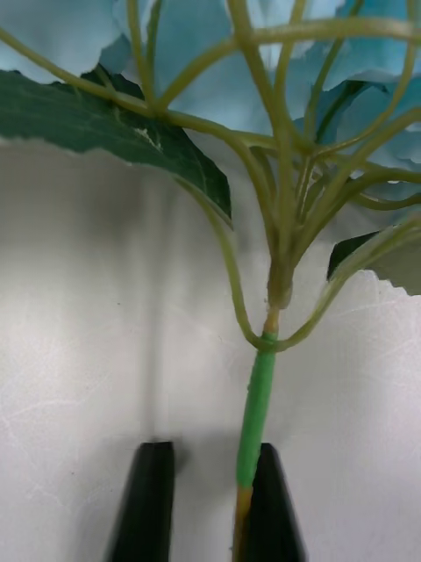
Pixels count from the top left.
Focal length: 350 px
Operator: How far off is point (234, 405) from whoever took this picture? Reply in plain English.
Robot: The camera sees point (234, 405) at a depth of 10.8 centimetres.
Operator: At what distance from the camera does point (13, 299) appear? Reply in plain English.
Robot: The range from the camera to point (13, 299) is 9.6 centimetres.
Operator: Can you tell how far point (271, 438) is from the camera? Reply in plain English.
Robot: Looking through the camera, point (271, 438) is about 11.0 centimetres away.
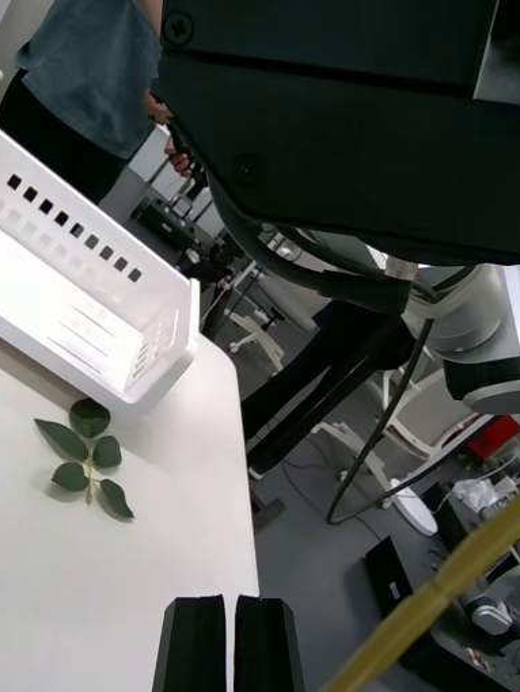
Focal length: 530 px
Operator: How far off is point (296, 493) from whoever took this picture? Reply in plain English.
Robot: The camera sees point (296, 493) at a depth of 271.3 centimetres.
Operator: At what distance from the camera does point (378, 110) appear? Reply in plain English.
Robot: The range from the camera to point (378, 110) is 7.3 centimetres.
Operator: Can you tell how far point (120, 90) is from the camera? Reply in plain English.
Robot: Looking through the camera, point (120, 90) is about 123.5 centimetres away.
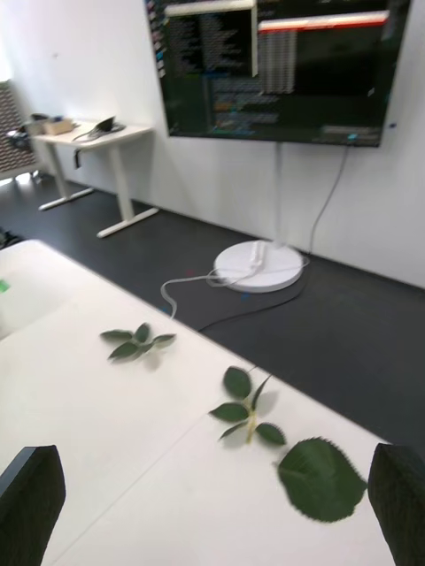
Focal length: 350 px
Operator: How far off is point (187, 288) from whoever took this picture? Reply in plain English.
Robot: The camera sees point (187, 288) at a depth of 208.5 centimetres.
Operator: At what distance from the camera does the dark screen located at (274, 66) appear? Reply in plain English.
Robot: The range from the camera to the dark screen located at (274, 66) is 151.1 centimetres.
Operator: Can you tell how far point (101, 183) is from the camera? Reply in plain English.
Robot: Looking through the camera, point (101, 183) is about 353.9 centimetres away.
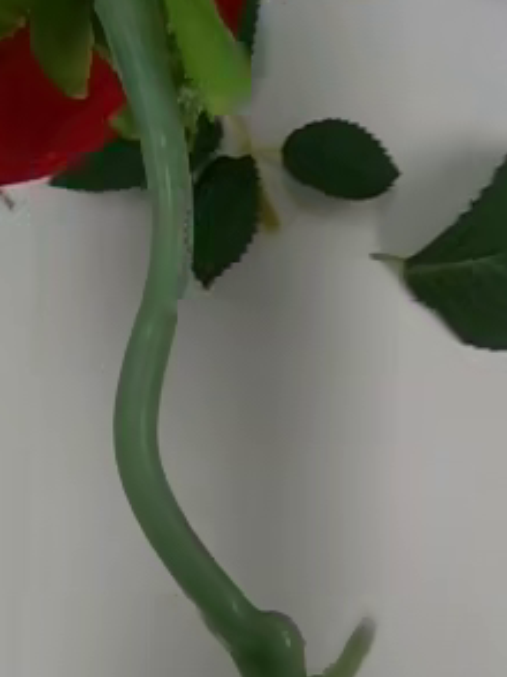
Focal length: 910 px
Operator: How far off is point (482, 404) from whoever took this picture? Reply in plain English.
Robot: The camera sees point (482, 404) at a depth of 35.1 centimetres.
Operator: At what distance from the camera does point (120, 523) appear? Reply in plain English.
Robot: The range from the camera to point (120, 523) is 28.0 centimetres.
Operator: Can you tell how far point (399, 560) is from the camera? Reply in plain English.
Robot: Looking through the camera, point (399, 560) is about 32.5 centimetres away.
